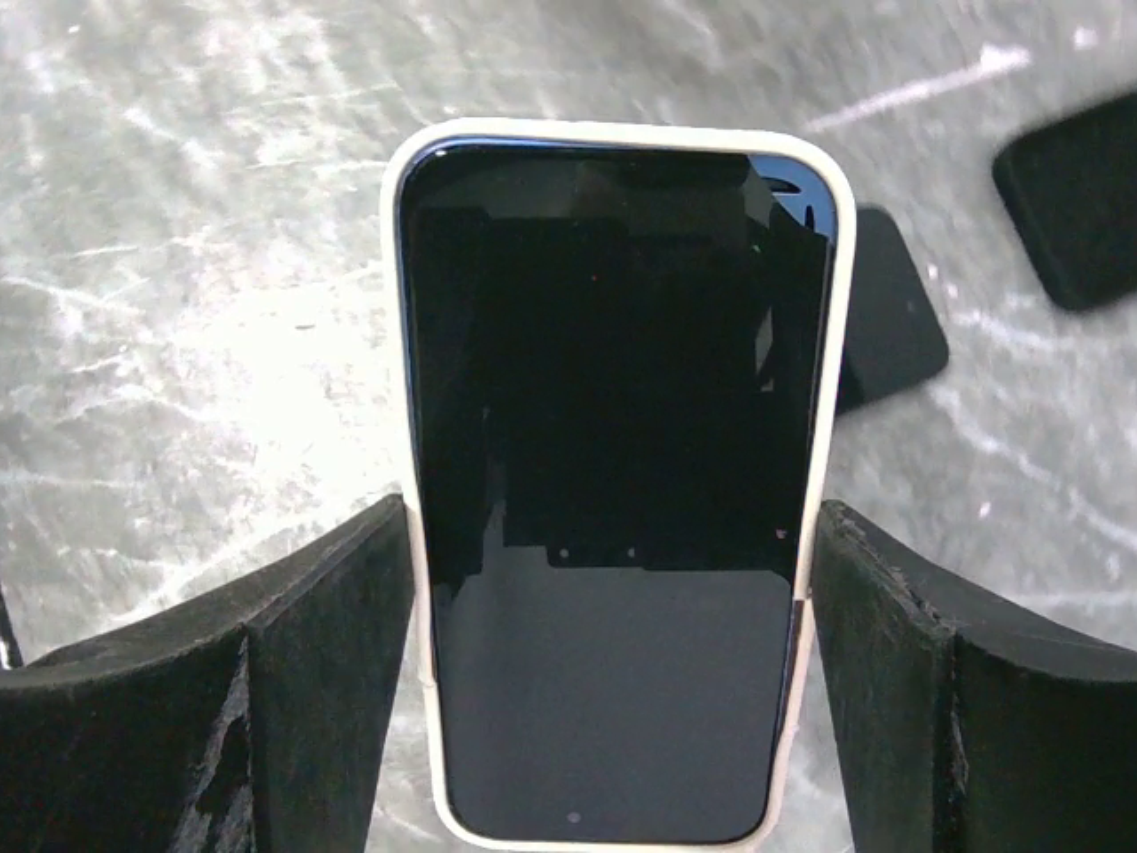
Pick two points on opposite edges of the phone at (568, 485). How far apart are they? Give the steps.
Physical size ≈ 7.4 cm
Edge pixels: (402, 485), (821, 485)
Size in pixels = 821 − 402 = 419 px
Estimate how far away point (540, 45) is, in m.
0.296
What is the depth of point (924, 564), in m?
0.107
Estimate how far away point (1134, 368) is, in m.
0.298
